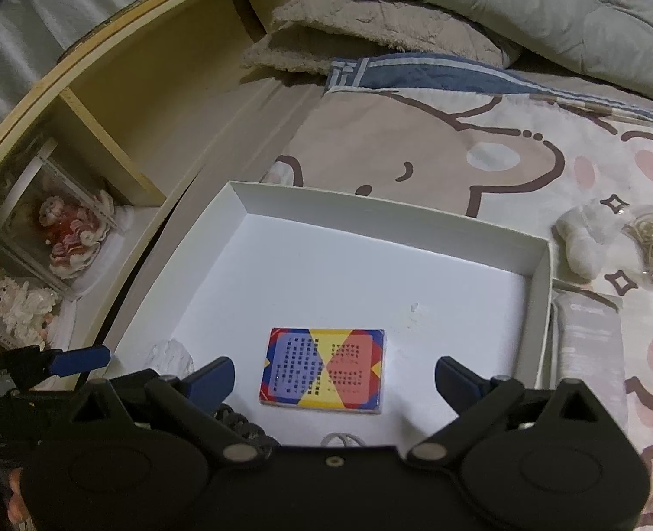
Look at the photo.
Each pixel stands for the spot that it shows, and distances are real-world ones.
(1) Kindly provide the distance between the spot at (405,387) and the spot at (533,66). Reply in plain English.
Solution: The distance separating the spot at (405,387) and the spot at (533,66) is roughly 61.1cm.
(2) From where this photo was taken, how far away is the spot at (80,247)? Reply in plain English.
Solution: The estimated depth of the spot at (80,247) from the camera is 40.9cm.
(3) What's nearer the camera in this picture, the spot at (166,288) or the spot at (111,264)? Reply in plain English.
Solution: Looking at the spot at (166,288) and the spot at (111,264), what sits nearer the lens is the spot at (166,288).
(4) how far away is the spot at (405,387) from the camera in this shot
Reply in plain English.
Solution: From the lens, the spot at (405,387) is about 22.2cm away.
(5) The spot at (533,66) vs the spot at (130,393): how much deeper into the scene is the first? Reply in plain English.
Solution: Taking the spot at (130,393) as the reference, the spot at (533,66) is farther away by 35.6cm.
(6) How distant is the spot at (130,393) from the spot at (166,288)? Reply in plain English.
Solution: The Euclidean distance from the spot at (166,288) to the spot at (130,393) measures 23.9cm.
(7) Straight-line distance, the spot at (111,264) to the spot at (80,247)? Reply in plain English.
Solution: As the crow flies, the spot at (111,264) to the spot at (80,247) is 6.5cm.
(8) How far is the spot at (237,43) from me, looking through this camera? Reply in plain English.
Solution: The image puts the spot at (237,43) at a depth of 74.5cm.
